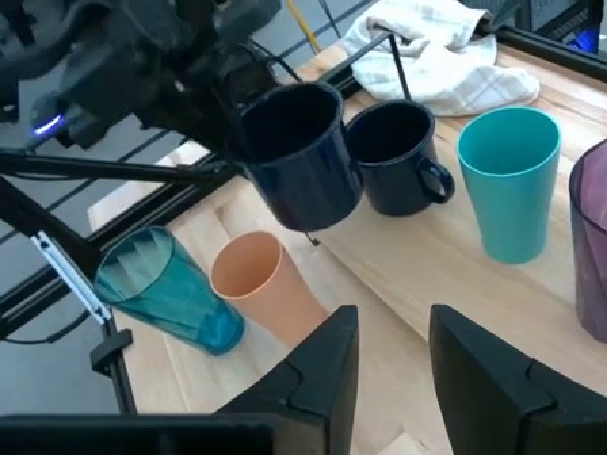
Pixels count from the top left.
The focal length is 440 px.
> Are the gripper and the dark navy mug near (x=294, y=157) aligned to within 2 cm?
nope
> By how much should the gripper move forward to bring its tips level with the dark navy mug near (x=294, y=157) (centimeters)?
23.0 cm
